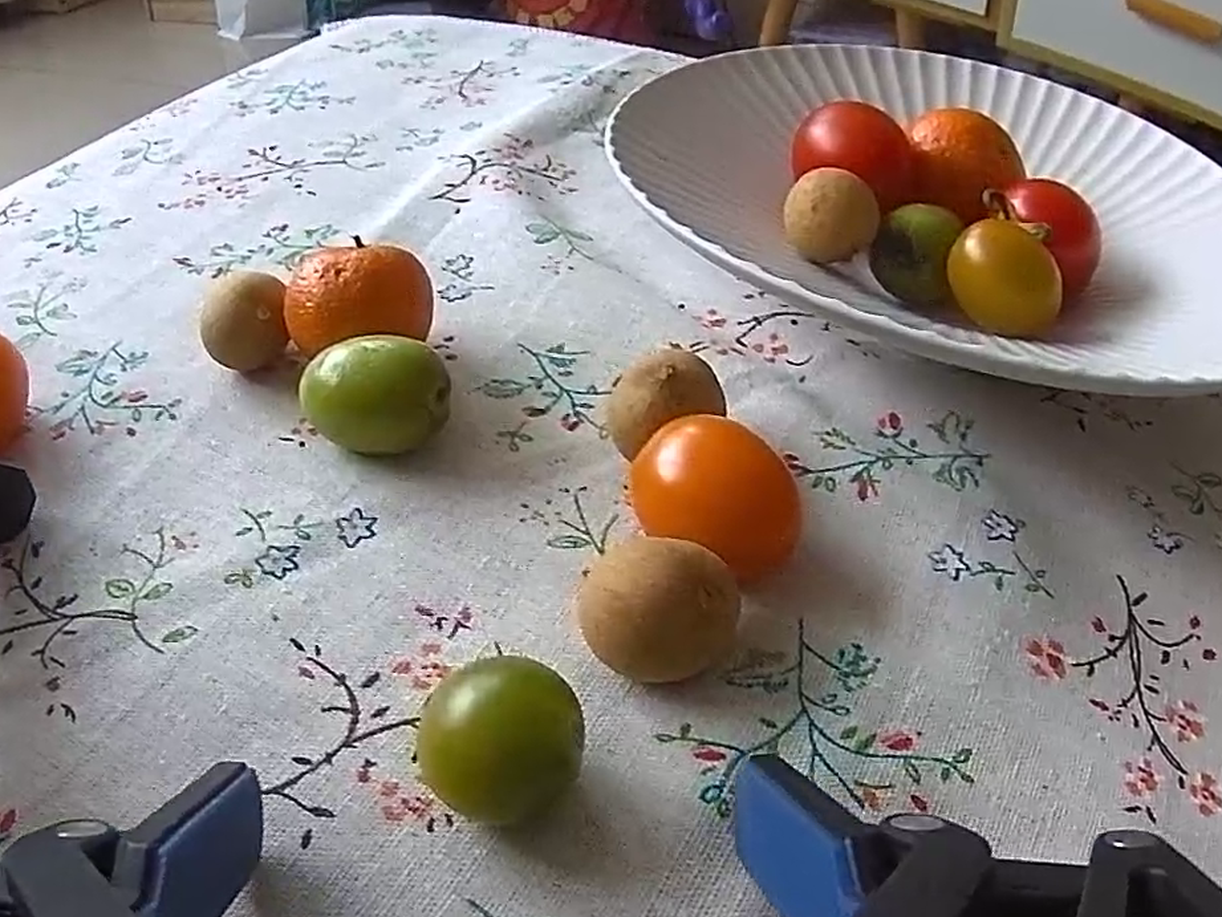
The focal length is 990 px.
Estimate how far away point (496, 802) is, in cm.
15.1
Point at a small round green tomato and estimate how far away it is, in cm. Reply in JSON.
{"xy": [498, 746], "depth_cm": 14.9}
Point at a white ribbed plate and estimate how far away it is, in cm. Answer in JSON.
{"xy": [1198, 296], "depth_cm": 21.6}
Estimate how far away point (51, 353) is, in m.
0.265
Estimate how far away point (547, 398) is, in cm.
24.1
